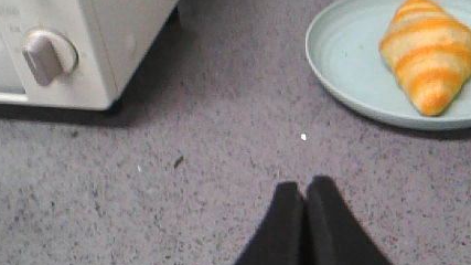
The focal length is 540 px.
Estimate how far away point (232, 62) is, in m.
0.497
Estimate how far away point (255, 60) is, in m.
0.500
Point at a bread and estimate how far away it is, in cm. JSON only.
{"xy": [431, 52], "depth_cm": 43.4}
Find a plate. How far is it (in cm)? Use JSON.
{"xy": [343, 35], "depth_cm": 51.9}
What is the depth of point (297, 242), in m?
0.087
